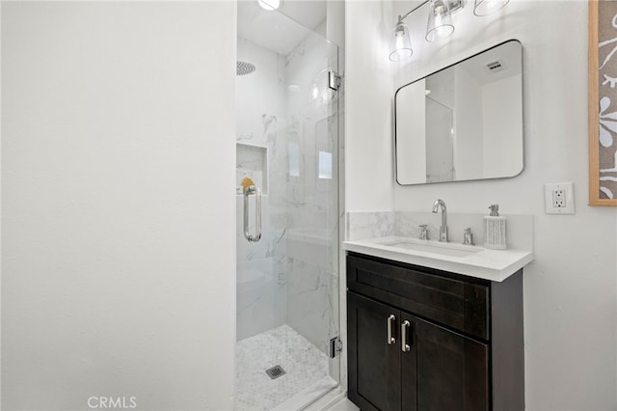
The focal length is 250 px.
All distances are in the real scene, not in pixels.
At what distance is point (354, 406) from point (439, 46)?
6.64 ft

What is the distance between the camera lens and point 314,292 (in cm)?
162

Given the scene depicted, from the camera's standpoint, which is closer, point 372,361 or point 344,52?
point 372,361

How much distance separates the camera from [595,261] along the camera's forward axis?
0.94 metres

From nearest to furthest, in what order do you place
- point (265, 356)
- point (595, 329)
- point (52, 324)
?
point (52, 324) → point (595, 329) → point (265, 356)

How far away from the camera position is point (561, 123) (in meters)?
1.02

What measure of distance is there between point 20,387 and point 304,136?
1.49 meters

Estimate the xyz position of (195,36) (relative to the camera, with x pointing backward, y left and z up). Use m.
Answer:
(-0.88, 0.40, 0.59)

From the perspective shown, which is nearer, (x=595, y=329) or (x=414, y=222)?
(x=595, y=329)

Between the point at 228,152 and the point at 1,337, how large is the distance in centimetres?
77

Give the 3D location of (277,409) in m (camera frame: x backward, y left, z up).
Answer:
(-1.25, 0.16, -1.01)

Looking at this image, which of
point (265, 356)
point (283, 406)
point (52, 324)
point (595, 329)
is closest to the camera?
point (52, 324)

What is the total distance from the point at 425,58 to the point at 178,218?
1578mm

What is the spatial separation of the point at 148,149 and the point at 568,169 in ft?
5.09

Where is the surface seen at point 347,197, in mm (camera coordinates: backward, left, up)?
(-1429, -222, 47)

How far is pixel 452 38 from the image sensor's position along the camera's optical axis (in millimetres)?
1359

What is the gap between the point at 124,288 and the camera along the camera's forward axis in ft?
2.53

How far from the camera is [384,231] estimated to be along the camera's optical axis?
157 centimetres

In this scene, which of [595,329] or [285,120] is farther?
[285,120]

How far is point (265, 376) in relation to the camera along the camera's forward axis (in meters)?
1.42

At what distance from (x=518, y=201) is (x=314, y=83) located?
1.26m

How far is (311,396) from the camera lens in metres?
1.34

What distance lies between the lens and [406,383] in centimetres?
106
